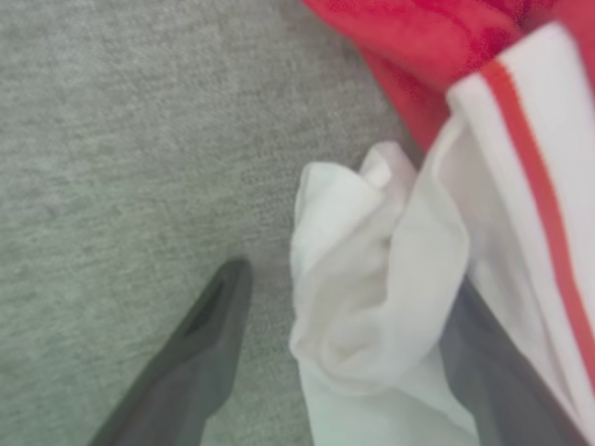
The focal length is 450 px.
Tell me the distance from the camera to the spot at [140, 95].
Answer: 93 millimetres.
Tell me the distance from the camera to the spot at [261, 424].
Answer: 105 millimetres.
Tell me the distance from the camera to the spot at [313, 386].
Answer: 103 millimetres.
